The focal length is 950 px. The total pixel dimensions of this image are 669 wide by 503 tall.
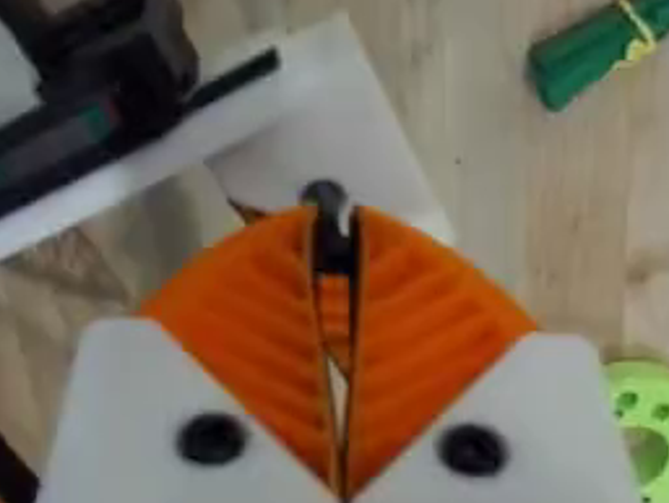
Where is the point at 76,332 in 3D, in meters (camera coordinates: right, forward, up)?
(-0.114, 0.423, -0.036)

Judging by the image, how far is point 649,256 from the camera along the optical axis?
1.427 ft

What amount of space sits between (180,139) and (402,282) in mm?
51

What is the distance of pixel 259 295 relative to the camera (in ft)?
0.57

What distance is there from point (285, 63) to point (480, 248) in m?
0.25

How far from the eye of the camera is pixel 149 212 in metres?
0.40

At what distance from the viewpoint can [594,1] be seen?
0.38 meters

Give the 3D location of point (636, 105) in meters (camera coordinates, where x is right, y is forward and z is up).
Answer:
(0.127, 0.402, 0.062)

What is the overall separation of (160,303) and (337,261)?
0.04m

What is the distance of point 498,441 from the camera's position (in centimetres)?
14.4

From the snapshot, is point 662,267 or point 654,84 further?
point 662,267

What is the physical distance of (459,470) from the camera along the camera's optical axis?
0.14 metres

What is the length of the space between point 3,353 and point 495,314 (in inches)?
12.21

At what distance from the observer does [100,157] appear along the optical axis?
181mm

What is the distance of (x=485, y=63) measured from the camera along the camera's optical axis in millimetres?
387

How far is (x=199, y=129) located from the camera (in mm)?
183

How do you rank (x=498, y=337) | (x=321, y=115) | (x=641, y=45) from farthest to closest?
(x=641, y=45) → (x=321, y=115) → (x=498, y=337)

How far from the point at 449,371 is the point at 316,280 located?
0.03 metres

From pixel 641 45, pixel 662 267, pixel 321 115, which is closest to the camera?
pixel 321 115

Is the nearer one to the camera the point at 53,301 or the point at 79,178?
the point at 79,178

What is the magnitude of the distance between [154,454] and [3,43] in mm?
83

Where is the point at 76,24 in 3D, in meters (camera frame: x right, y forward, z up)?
(-0.058, 0.210, 0.051)

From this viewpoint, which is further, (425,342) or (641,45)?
(641,45)
